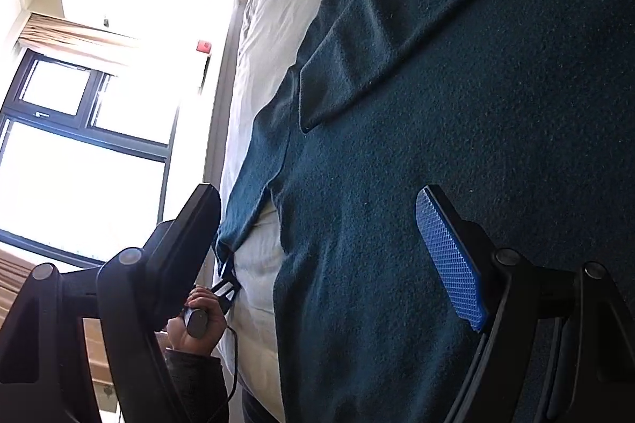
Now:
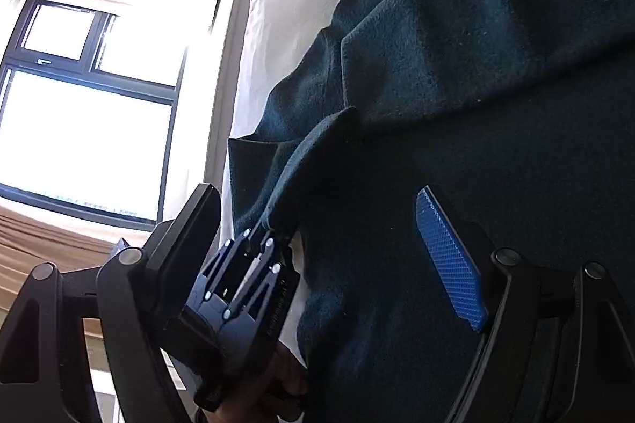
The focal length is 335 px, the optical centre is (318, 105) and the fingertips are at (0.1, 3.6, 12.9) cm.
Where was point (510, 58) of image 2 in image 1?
[383, 54]
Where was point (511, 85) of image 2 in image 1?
[384, 69]
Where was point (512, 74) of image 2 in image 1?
[384, 63]
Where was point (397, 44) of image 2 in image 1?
[331, 64]
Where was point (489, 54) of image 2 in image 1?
[375, 56]
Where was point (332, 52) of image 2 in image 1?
[296, 80]
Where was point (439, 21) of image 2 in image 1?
[352, 44]
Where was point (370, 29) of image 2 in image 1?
[317, 58]
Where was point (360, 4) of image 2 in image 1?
[313, 44]
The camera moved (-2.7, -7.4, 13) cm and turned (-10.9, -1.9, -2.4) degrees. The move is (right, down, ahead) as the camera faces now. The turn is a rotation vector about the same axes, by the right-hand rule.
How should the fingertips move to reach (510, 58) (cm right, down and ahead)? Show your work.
In image 1: (383, 54)
Lens distortion: too large to triangulate
Depth by eye: about 15.2 cm
Right of the camera: about 10.0 cm
Down from the camera: about -2.4 cm
Offset = (right, down, depth) - fingertips = (10.0, -2.4, 15.2) - (0.1, 3.6, 12.9) = (9.9, -6.0, 2.3) cm
Between the fingers? no
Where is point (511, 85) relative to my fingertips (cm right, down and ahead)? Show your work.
In image 1: (384, 69)
Lens distortion: too large to triangulate
Depth by eye: about 15.2 cm
Right of the camera: about 9.9 cm
Down from the camera: about -1.1 cm
Offset = (right, down, depth) - fingertips = (9.9, -1.1, 15.2) - (0.1, 3.6, 12.9) = (9.8, -4.7, 2.3) cm
Between the fingers? no
